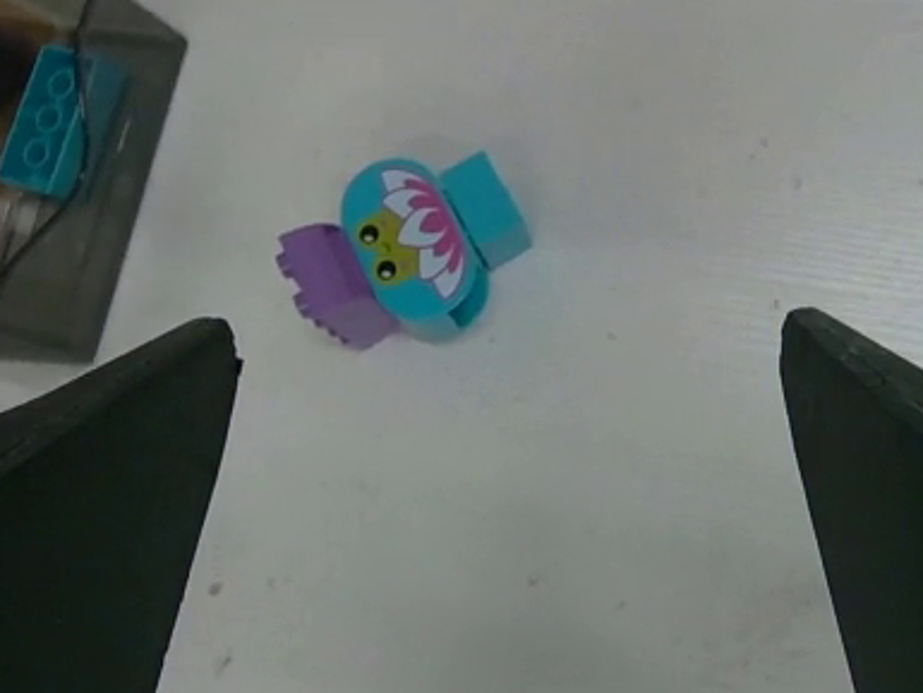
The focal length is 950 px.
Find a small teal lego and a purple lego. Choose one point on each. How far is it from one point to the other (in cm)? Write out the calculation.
Small teal lego: pixel (41, 154), depth ~ 41.8 cm
Purple lego: pixel (334, 298), depth ~ 31.8 cm
Gap in the image plane ~ 16.2 cm
Depth gap = 41.8 - 31.8 = 10.0 cm
Distance = sqrt(gap in the image plane**2 + depth gap**2) = sqrt(16.2**2 + 10.0**2) = 19.0 cm
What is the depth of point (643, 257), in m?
0.350
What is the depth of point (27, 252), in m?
0.360
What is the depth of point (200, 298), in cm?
39.8
